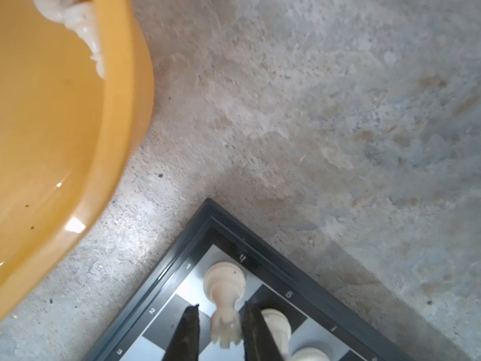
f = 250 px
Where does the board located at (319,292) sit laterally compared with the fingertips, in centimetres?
Right: 4.5cm
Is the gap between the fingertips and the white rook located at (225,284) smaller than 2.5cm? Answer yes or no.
Yes
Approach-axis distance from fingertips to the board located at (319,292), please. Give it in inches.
0.6in
